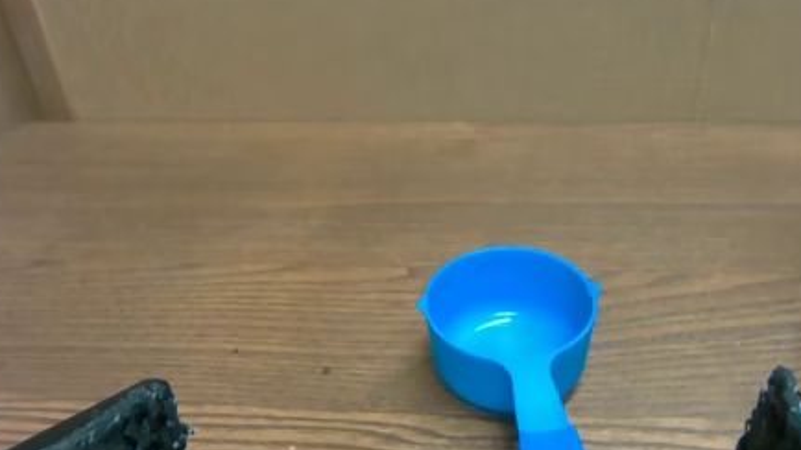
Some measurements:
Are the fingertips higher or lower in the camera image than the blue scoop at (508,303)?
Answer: lower
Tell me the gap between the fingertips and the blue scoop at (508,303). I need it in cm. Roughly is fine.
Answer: 26
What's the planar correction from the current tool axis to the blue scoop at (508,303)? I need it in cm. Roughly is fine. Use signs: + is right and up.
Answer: (2, -13)
